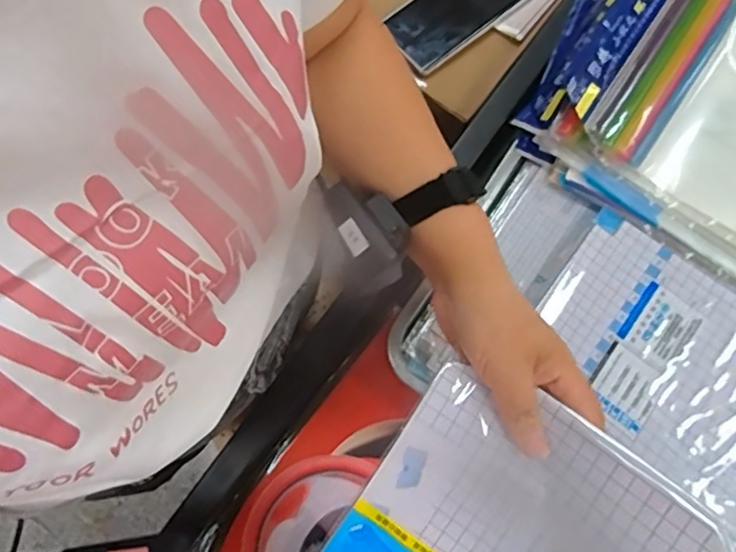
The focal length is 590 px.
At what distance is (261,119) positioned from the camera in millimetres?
227

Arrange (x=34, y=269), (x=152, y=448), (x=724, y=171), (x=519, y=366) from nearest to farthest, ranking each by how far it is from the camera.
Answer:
(x=34, y=269)
(x=152, y=448)
(x=519, y=366)
(x=724, y=171)

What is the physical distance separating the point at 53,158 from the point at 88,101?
2.1 centimetres

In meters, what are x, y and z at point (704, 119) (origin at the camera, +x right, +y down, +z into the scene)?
(0.291, -0.138, 0.522)

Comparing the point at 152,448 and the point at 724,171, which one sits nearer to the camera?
the point at 152,448

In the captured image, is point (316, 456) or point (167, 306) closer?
point (167, 306)

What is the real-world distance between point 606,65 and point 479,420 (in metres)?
0.32

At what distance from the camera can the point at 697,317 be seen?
50.9cm

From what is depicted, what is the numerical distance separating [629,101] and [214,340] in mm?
399

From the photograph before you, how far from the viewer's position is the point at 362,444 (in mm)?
529

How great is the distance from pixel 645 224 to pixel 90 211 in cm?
46.4

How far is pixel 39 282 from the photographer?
0.19 meters

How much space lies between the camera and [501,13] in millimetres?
580

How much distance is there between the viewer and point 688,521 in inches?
13.30

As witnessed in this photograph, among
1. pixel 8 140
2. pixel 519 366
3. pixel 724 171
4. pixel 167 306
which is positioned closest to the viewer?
pixel 8 140

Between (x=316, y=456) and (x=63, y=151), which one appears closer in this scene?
(x=63, y=151)

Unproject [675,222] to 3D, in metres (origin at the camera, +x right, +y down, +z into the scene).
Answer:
(0.260, -0.048, 0.520)

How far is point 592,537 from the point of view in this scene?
0.36m

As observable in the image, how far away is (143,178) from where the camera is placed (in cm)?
20.3

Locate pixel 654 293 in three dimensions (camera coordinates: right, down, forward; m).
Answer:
(0.236, 0.012, 0.513)

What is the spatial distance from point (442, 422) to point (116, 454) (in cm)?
20.1

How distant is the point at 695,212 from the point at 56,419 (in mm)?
502

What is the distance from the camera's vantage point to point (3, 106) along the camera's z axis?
0.16m
